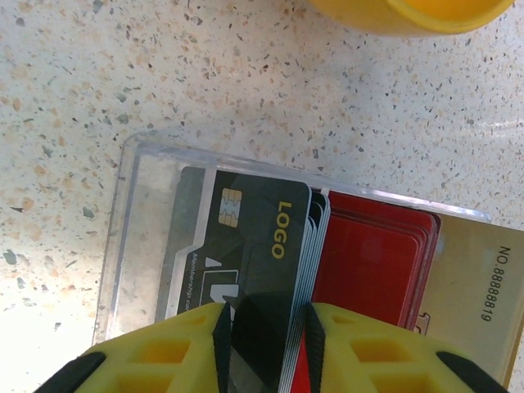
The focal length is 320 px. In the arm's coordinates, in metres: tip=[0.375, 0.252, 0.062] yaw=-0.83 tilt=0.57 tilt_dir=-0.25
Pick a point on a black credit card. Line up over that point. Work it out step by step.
Black credit card: pixel (246, 246)
Where the gripper would land: (267, 318)
Error right in the image ≈ -0.005 m
Error up in the image ≈ 0.022 m
Image right, in the arm's axes = (cos(yaw), sin(yaw)) = (cos(-0.83), sin(-0.83)) = (0.675, -0.738)
Image up, in the arm's axes = (-sin(yaw), cos(yaw)) = (0.738, 0.675)
Move = error right × image right + error up × image up = -0.005 × (0.675, -0.738) + 0.022 × (0.738, 0.675) = (0.013, 0.019) m
Target = tip + move = (0.375, 0.252) + (0.013, 0.019) = (0.388, 0.271) m
Length of the move = √(0.013² + 0.019²) = 0.023 m
Already lined up (within 0.02 m)? 0.023 ≥ 0.02, so no
